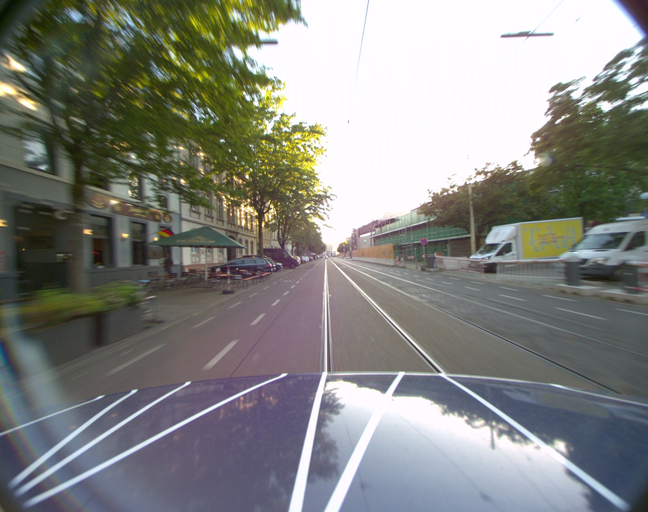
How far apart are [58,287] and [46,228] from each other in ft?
8.33

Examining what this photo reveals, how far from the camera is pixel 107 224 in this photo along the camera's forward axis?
11195 millimetres

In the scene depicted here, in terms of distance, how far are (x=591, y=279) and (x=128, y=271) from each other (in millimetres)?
23344

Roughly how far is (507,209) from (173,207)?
27.6 meters

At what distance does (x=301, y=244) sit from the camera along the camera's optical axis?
48011 mm

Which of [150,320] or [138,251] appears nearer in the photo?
[150,320]

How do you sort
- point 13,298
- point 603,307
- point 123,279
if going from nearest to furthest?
point 603,307 < point 13,298 < point 123,279

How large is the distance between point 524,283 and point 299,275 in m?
14.5

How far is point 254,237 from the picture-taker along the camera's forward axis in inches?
1301

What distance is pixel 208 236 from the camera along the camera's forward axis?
11411 mm

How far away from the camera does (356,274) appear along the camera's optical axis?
59.4 ft

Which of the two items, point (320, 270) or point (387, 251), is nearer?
point (320, 270)

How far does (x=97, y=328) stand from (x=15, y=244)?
7651mm

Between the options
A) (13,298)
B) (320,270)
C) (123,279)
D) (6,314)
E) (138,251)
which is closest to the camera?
(6,314)

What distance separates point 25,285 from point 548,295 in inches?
755

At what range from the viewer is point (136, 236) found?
53.5 feet

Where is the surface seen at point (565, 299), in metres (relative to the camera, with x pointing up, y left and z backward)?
(-1.42, -8.41, -7.97)

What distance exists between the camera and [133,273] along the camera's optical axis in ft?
40.8

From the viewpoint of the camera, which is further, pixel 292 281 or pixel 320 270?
pixel 320 270

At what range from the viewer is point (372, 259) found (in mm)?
43283

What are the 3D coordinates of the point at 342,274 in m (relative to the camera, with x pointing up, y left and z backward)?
(-1.30, -1.44, -19.07)

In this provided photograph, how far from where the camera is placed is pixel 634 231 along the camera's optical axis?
9.60 metres

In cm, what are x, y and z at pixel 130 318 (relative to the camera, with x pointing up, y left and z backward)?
(-124, 401, -467)
